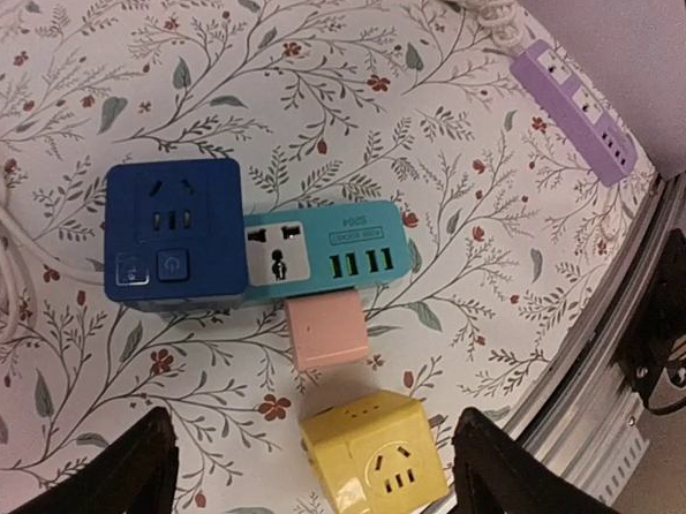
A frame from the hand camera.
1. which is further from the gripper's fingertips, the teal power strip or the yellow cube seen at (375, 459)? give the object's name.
the teal power strip
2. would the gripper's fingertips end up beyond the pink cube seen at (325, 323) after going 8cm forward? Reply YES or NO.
NO
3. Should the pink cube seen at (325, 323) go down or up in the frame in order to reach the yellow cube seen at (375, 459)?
down
